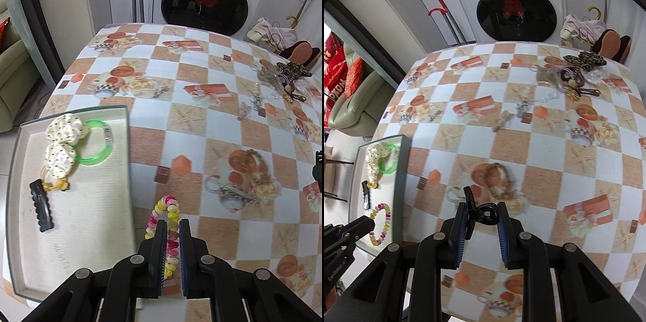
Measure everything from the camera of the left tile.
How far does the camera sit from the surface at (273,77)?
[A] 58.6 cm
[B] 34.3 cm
B
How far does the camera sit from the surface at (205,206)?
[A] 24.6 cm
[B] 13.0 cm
A
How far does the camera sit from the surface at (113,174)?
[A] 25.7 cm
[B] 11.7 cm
A
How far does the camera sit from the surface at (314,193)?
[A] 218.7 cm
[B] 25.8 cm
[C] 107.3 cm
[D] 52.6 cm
B
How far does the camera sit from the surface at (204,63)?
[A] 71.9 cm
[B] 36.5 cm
B
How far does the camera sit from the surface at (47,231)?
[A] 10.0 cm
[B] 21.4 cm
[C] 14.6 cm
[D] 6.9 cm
B
